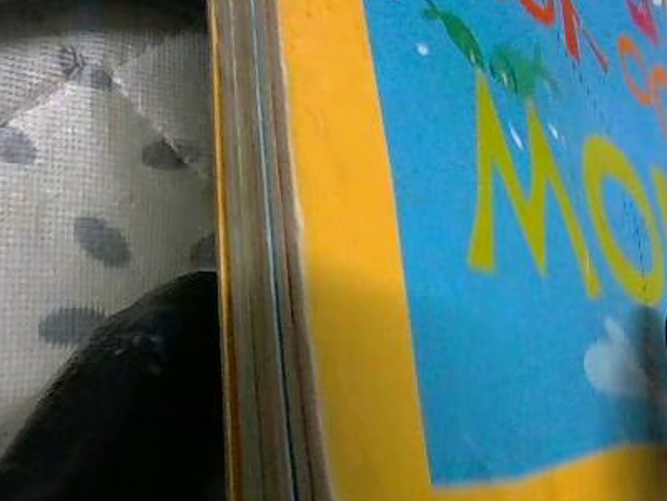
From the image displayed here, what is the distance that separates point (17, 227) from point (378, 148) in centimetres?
5.0

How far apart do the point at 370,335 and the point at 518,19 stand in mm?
69

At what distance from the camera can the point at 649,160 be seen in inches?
5.16

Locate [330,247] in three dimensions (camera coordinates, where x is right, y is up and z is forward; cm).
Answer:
(0.0, 0.0, 7.0)

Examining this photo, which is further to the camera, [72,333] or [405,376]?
[72,333]

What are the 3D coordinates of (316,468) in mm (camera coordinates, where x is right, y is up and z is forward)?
(-1, -20, 61)

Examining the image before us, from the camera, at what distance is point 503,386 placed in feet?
0.26

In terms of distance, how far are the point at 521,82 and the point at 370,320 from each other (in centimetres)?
5.5

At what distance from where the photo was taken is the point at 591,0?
0.447 feet

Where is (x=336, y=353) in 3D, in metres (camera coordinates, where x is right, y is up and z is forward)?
(0.000, -0.010, 0.065)

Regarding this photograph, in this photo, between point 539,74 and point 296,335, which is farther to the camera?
point 539,74

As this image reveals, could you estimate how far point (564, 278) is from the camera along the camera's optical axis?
94 mm

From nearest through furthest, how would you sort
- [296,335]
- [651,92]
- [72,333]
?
[296,335]
[72,333]
[651,92]

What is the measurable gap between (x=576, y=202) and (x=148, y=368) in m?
0.07

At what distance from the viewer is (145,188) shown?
103 millimetres

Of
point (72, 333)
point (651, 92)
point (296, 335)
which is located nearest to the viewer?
point (296, 335)

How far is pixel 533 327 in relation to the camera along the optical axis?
0.281ft

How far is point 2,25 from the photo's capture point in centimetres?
9.7

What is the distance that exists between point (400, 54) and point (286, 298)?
3.9cm

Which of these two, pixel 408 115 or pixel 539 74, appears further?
pixel 539 74

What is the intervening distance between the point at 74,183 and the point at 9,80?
0.02 m

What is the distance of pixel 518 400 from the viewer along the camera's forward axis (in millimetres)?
79

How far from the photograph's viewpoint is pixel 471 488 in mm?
70
